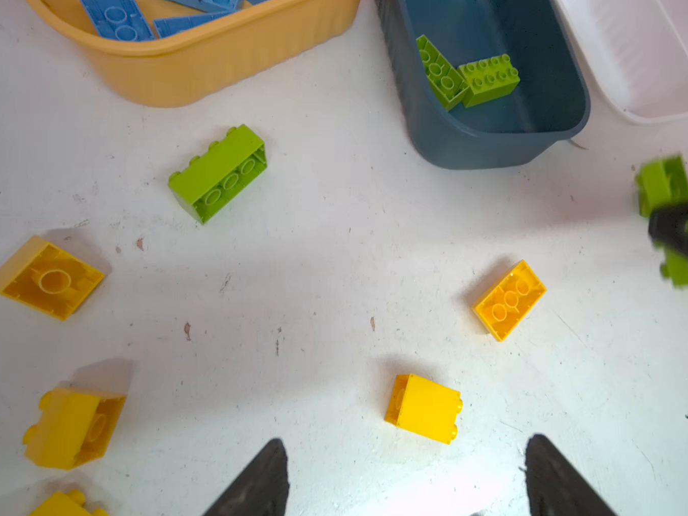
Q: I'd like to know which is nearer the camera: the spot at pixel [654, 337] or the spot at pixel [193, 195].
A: The spot at pixel [193, 195]
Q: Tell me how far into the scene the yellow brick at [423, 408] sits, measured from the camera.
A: 0.213 m
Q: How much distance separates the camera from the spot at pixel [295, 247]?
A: 0.267 m
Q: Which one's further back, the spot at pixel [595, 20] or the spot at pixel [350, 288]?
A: The spot at pixel [595, 20]
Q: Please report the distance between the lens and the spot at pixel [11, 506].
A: 0.207 m
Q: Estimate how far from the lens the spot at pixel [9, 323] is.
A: 0.232 m
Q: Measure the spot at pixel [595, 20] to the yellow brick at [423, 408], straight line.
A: 0.508 m
